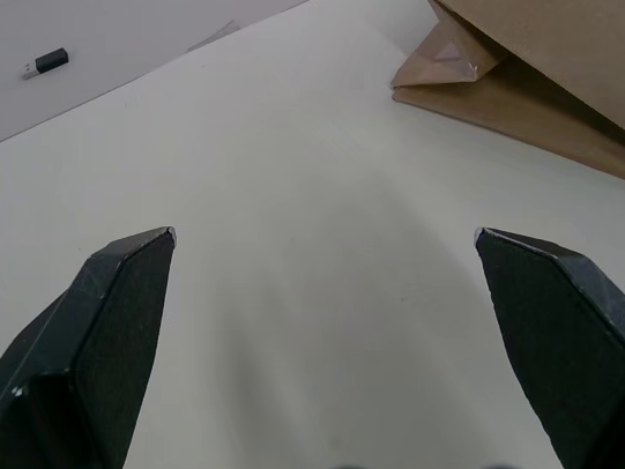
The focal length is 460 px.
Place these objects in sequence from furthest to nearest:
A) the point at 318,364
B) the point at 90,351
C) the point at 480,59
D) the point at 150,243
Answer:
the point at 480,59 > the point at 318,364 > the point at 150,243 > the point at 90,351

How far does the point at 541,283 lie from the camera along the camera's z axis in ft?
0.265

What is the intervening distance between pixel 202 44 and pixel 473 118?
0.630ft

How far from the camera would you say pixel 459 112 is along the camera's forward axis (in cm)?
22.8

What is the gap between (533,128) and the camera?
216mm

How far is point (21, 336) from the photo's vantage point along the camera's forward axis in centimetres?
6.2

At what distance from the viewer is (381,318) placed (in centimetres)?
17.4

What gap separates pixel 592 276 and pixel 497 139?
15.9 centimetres

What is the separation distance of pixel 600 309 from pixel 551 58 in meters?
0.168

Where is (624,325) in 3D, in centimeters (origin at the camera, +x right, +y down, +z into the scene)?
(4.4, 1.3, 6.6)

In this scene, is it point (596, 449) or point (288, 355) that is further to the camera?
point (288, 355)

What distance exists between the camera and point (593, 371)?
6.8 centimetres

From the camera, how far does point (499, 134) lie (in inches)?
8.62

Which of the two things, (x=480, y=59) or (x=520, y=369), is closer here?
(x=520, y=369)

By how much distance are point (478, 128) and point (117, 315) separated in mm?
201

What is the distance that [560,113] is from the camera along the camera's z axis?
21.7cm

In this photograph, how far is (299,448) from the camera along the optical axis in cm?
15.3

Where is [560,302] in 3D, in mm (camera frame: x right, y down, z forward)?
(40, 11, 75)

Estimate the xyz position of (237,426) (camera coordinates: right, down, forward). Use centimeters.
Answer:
(-2.7, 6.8, 16.1)

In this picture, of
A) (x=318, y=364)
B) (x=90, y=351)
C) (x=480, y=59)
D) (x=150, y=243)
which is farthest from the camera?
(x=480, y=59)

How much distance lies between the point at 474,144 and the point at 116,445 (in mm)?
198
